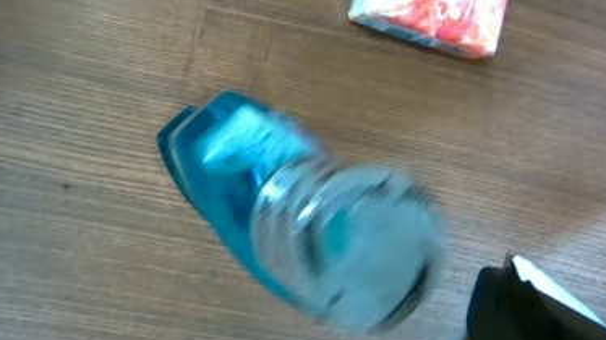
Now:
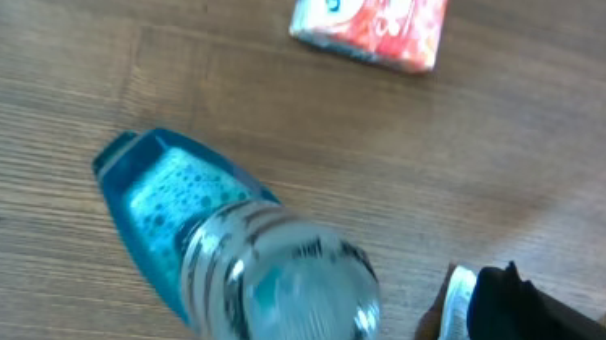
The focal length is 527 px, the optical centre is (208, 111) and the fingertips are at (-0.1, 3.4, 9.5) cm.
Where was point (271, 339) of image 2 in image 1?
[339, 268]
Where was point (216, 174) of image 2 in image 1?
[284, 132]
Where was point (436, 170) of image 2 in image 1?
[494, 158]
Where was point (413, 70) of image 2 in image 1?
[474, 55]
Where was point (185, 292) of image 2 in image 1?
[255, 235]
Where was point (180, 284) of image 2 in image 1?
[250, 230]
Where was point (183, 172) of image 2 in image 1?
[254, 129]
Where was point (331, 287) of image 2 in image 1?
[397, 228]
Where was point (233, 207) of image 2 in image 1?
[301, 160]
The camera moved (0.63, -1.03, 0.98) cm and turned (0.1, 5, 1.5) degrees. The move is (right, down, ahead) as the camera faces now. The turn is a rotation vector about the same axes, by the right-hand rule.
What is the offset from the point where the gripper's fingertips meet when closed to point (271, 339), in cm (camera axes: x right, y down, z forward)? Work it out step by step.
In image 1: (339, 268)
Lens distortion: small
Without the rotation = (339, 268) rotated by (-0.1, -5, -1.5) degrees = (295, 263)
Shift in y = 263 − 339 = -76 px
Pixels from centre = 263 − 111 = 152 px
Depth = (focal length × move down − pixels from centre × move ahead) ÷ shift = (527 × (-1.03) − 152 × 0.98) ÷ (-76) = (-542.81 − 148.96) ÷ (-76) = -691.77 ÷ (-76) = 9.1 cm
Right of the camera = (x − centre x) × depth ÷ focal length = (271 − 208) × 9.1 ÷ 527 = 1.1 cm
Down from the camera = (y − centre y) × depth ÷ focal length = (339 − 111) × 9.1 ÷ 527 = 3.9 cm
From the fingertips = (right, down, depth) − fingertips = (1.1, 3.9, 9.1) − (-0.1, 3.4, 9.5) = (1.2, 0.5, -0.4) cm
Would the fingertips close on that exact spot? yes
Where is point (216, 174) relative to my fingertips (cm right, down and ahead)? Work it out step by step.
In image 1: (284, 132)
Lens distortion: small
Without the rotation = (284, 132) rotated by (-0.1, -5, -1.5) degrees = (238, 131)
Shift in y = 131 − 174 = -43 px
Pixels from centre = 131 − 111 = 20 px
Depth = (focal length × move down − pixels from centre × move ahead) ÷ shift = (527 × (-1.03) − 20 × 0.98) ÷ (-43) = (-542.81 − 19.6) ÷ (-43) = -562.41 ÷ (-43) = 13.1 cm
Right of the camera = (x − centre x) × depth ÷ focal length = (216 − 208) × 13.1 ÷ 527 = 0.2 cm
Down from the camera = (y − centre y) × depth ÷ focal length = (174 − 111) × 13.1 ÷ 527 = 1.6 cm
From the fingertips = (right, down, depth) − fingertips = (0.2, 1.6, 13.1) − (-0.1, 3.4, 9.5) = (0.3, -1.8, 3.6) cm
Would the fingertips close on that exact spot? no
